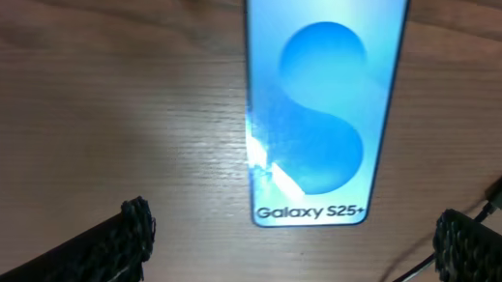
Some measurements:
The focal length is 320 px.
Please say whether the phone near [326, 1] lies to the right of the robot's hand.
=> Yes
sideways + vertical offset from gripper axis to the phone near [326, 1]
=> 15mm to the right; 57mm up
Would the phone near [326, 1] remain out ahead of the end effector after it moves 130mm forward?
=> No
